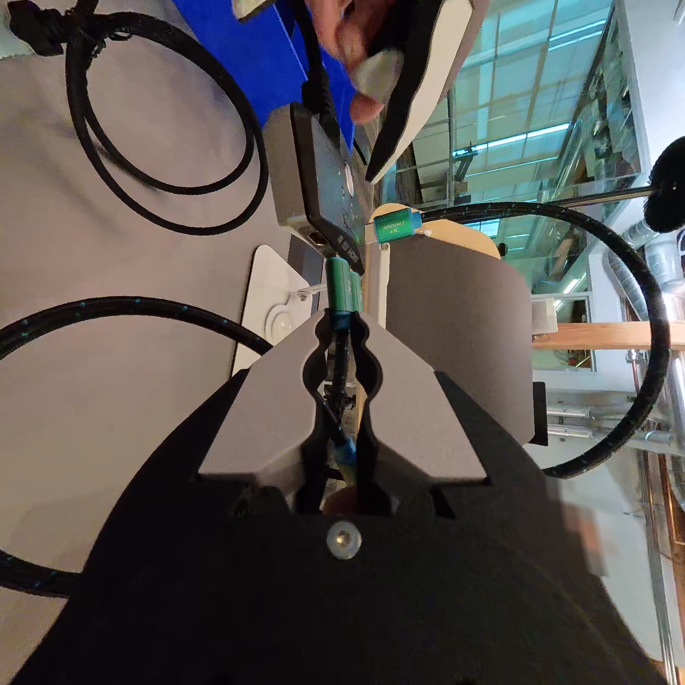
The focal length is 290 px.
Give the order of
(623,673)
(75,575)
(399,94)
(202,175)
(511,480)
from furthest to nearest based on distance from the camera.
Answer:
(202,175) → (399,94) → (75,575) → (511,480) → (623,673)

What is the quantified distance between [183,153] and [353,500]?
1.175ft

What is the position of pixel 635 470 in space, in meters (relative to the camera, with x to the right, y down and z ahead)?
(3.414, 1.492, 3.343)

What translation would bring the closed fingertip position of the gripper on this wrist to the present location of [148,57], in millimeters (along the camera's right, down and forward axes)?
(-178, -247, 111)

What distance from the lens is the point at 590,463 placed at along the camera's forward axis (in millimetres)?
197

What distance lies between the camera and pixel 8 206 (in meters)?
0.181

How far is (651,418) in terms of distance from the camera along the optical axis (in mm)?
2441

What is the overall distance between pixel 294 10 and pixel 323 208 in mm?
161

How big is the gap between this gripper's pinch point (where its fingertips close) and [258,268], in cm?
28.6

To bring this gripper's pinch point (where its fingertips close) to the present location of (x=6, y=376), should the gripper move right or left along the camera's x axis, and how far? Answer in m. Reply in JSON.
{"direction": "left", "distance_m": 0.211}

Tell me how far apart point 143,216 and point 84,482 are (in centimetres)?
21.3

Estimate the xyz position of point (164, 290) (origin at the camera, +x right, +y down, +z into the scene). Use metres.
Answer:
(-0.171, -0.050, 0.276)

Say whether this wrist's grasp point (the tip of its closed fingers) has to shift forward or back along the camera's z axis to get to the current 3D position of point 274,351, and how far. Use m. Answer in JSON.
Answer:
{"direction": "back", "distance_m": 0.050}

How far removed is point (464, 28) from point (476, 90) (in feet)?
20.346

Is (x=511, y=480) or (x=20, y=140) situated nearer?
(x=511, y=480)

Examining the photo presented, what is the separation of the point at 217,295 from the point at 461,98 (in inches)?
243.77

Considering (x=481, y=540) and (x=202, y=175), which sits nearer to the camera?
(x=481, y=540)

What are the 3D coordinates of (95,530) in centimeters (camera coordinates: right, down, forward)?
(-19.1, 14.5, 22.2)

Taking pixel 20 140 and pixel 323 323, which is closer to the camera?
pixel 323 323

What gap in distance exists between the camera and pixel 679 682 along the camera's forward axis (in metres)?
2.812

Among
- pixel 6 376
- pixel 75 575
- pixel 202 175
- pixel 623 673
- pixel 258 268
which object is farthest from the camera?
pixel 258 268

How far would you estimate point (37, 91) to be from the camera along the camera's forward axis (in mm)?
194

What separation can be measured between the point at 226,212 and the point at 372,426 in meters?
0.359

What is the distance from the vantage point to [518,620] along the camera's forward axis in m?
0.041

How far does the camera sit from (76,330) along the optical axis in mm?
213

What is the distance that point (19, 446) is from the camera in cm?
18.5

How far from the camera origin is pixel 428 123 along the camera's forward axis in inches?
178.05
